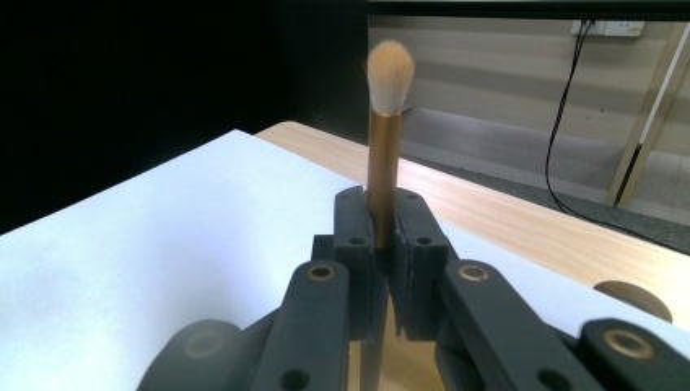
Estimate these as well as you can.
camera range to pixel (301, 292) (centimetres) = 6.4
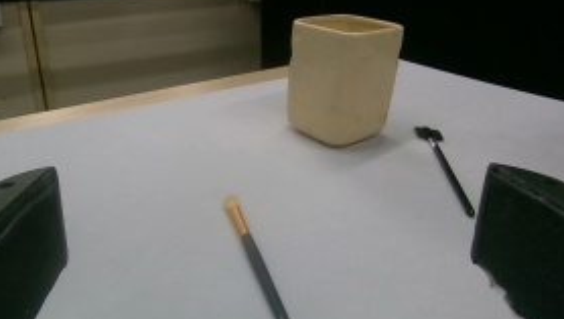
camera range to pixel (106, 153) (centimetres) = 39.1
